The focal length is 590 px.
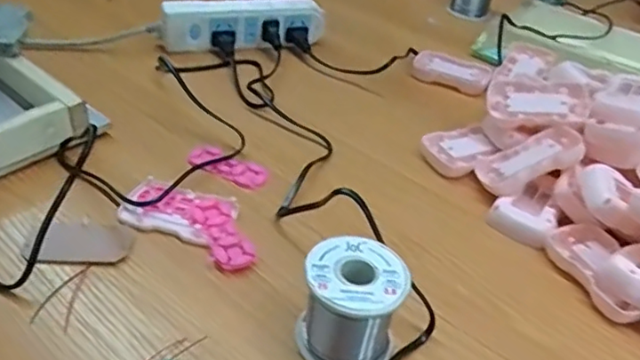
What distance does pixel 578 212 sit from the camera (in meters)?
0.49

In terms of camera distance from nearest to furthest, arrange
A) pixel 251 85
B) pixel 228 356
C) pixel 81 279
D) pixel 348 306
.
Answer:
pixel 348 306
pixel 228 356
pixel 81 279
pixel 251 85

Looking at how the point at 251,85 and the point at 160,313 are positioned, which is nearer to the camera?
the point at 160,313

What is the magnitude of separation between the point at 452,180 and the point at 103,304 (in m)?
0.32

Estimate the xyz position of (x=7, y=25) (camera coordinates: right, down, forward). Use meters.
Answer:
(-0.320, -0.158, 0.605)

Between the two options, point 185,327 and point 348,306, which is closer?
point 348,306

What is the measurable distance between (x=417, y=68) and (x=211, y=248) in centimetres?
37.7

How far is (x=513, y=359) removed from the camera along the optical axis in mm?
401

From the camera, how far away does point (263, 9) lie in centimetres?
70.6

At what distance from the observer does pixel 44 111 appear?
1.644 ft

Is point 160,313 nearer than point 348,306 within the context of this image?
No

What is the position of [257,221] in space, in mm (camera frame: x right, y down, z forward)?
(-50, 34, 476)

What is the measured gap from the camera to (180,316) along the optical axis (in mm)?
392

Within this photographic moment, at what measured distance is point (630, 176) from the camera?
1.668ft

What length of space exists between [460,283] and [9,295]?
31.5cm

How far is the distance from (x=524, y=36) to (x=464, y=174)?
11.65 inches

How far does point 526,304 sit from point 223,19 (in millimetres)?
461

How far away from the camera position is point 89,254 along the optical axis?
0.43 m

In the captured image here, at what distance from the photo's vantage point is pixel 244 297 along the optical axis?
421mm

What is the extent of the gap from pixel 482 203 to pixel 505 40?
0.29 m

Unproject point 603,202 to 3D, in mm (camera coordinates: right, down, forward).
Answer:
(217, 17, 459)

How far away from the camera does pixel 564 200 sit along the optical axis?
500 mm

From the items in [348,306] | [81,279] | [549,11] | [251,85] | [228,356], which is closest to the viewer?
[348,306]
